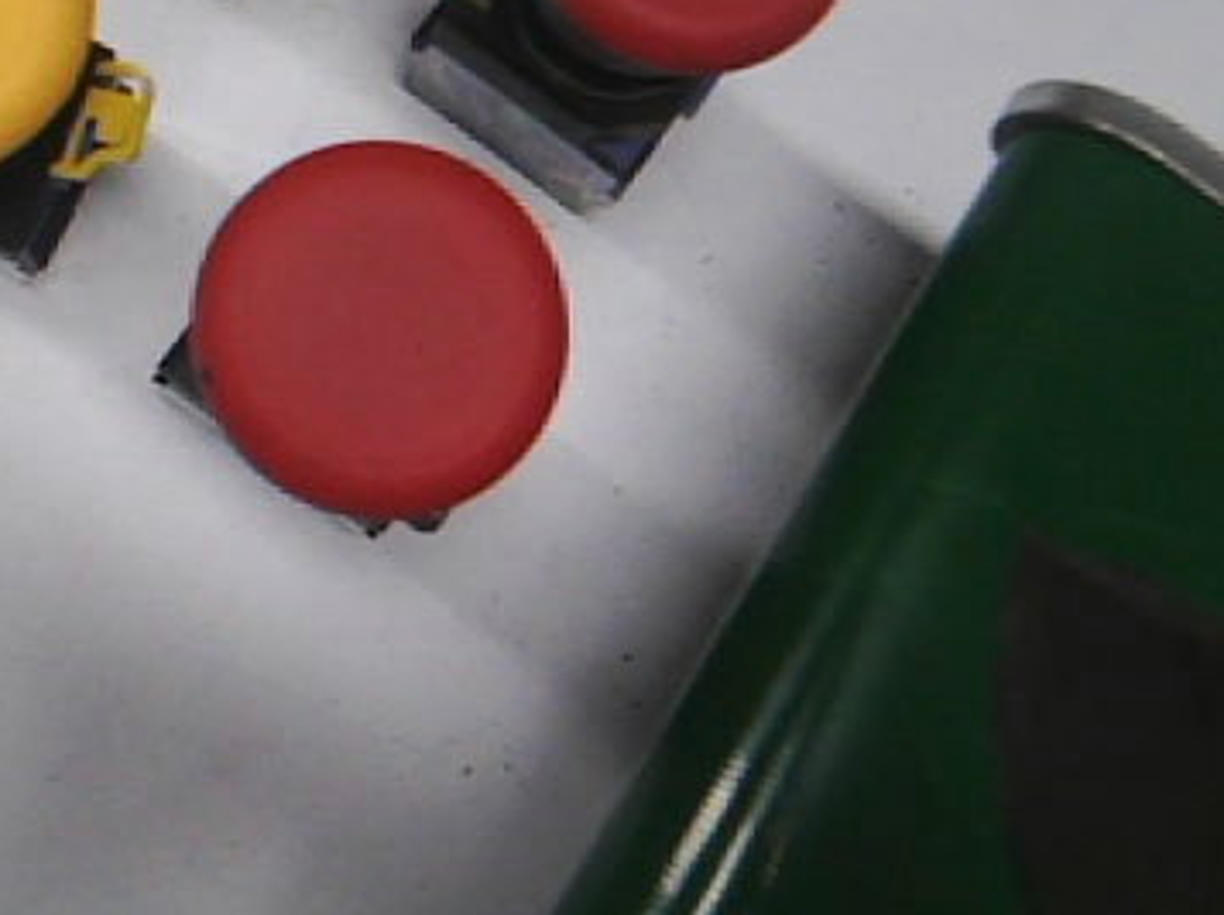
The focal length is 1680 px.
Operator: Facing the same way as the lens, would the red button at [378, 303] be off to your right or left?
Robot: left
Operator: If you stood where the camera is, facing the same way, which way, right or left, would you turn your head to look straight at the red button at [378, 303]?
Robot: left
